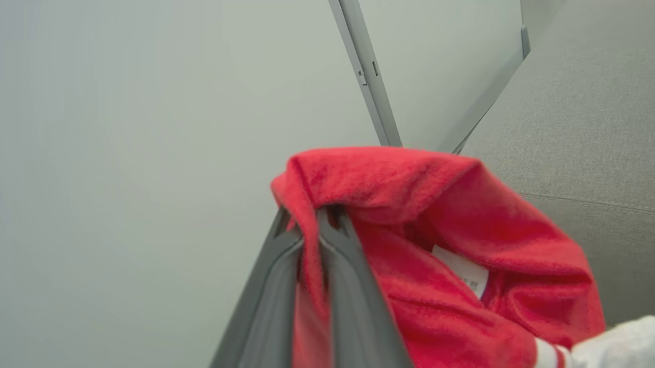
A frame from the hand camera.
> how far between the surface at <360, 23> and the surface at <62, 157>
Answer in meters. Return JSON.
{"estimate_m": 0.632}
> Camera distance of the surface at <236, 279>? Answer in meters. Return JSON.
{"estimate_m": 0.565}
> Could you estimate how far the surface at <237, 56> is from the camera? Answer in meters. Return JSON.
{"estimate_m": 0.492}
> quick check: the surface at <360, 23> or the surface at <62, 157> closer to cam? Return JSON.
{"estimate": "surface at <62, 157>"}
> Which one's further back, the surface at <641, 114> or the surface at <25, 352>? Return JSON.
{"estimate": "surface at <641, 114>"}
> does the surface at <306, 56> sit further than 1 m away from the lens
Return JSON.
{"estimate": false}
